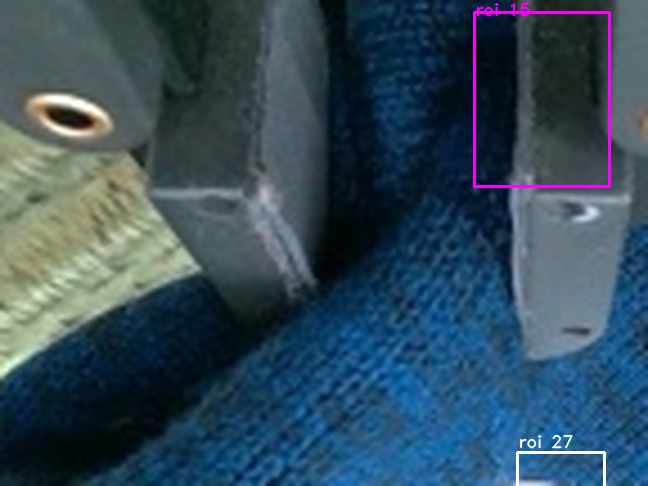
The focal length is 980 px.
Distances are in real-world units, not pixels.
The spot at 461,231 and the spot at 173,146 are 0.03 m apart.
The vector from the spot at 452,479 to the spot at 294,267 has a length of 0.03 m.
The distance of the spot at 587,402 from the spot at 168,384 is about 0.05 m.
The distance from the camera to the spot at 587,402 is 0.11 m.
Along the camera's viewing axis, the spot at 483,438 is 0.10 m out.
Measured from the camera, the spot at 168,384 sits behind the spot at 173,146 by 0.03 m.
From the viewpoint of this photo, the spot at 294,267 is 0.09 m away.
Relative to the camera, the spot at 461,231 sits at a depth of 0.09 m.
